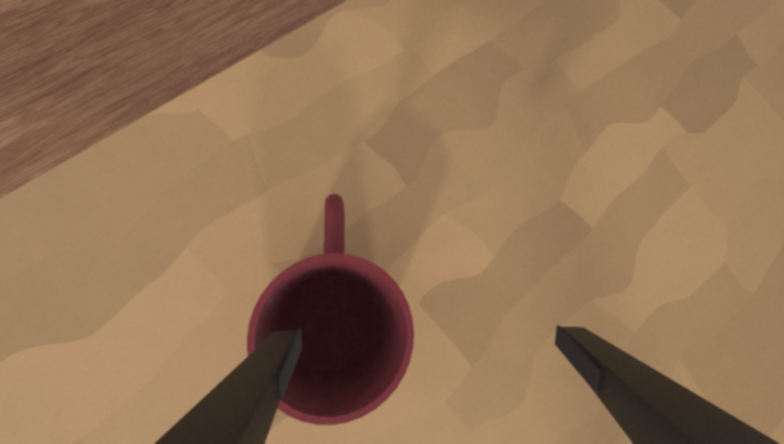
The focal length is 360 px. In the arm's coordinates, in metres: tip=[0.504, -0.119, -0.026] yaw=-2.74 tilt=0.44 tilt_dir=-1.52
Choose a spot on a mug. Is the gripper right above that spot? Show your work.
Mug: at (336, 329)
Spot straight below the gripper: (407, 327)
Offset right in the image ≈ -0.027 m
Offset up in the image ≈ -0.008 m
Image right, in the arm's axes = (cos(yaw), sin(yaw)) = (cos(-2.74), sin(-2.74)) = (-0.920, -0.391)
Image up, in the arm's axes = (-sin(yaw), cos(yaw)) = (0.391, -0.920)
Move = offset right · image right + offset up · image up = -0.027 · (-0.920, -0.391) + (-0.008) · (0.391, -0.920) = (0.022, 0.018) m
Goal = tip + move = (0.504, -0.119) + (0.022, 0.018) = (0.526, -0.101) m
Length of the move = √(0.022² + 0.018²) = 0.028 m
Lined up (within 0.02 m)? 0.028 ≥ 0.02, so no
